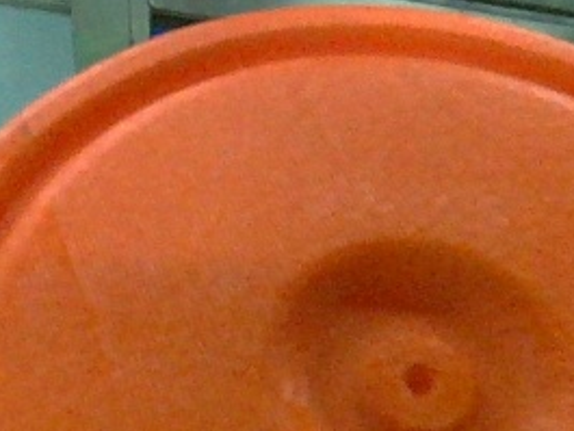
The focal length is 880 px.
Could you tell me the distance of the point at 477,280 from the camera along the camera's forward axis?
0.247 ft

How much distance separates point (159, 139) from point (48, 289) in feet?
0.055

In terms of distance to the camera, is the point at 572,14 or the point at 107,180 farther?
the point at 572,14

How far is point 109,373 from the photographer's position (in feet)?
0.229

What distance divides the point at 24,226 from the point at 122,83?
0.054 ft

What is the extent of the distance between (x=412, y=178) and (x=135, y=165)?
0.024m

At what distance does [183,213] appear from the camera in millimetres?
75

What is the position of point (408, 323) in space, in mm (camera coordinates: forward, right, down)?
(75, 10, 9)

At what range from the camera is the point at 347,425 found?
0.232ft

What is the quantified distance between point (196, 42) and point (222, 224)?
19 millimetres

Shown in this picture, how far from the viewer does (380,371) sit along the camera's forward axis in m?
0.072

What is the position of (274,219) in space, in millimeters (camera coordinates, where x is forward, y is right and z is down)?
(75, -1, 0)

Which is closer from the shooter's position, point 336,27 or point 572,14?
point 336,27

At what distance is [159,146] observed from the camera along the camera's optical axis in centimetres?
7.8

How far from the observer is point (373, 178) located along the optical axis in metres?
0.077

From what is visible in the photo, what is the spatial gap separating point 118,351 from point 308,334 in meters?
0.016

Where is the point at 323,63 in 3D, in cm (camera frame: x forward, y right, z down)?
(8.2, 0.3, -1.4)

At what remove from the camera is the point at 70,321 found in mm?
71

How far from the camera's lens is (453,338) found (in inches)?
2.95
